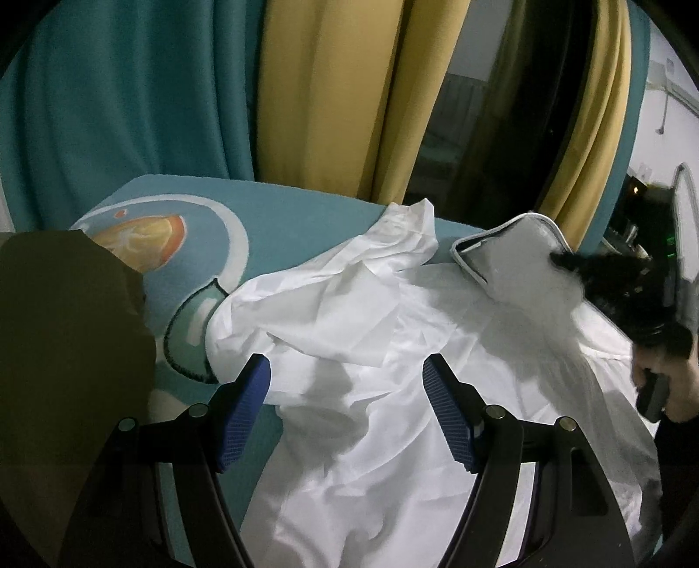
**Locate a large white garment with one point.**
column 376, row 332

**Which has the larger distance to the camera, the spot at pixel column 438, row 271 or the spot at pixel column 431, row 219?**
The spot at pixel column 431, row 219.

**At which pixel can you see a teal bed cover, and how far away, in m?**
column 280, row 214, 0.302 m

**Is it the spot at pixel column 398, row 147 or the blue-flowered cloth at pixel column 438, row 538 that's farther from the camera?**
I can't tell, because I don't see any blue-flowered cloth.

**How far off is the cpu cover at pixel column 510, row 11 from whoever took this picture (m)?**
I can't spot any cpu cover.

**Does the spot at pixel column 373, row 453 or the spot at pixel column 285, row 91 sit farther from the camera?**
The spot at pixel column 285, row 91.

